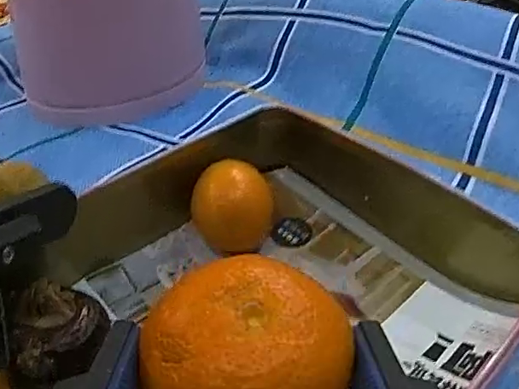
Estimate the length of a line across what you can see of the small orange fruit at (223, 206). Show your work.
Real size ≈ 3.5 cm
Opposite edges: (190, 206), (274, 206)
Apparent size = 274 - 190 = 84 px
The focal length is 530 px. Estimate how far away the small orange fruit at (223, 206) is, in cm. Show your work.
Distance from the camera = focal length × real size / apparent size = 530 × 3.5 / 84 = 22.1 cm
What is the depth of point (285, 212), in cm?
24.6
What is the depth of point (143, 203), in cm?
21.9
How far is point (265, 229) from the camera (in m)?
0.222
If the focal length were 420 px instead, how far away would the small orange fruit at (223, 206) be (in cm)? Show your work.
Distance from the camera = focal length × real size / apparent size = 420 × 3.5 / 84 = 17.5 cm
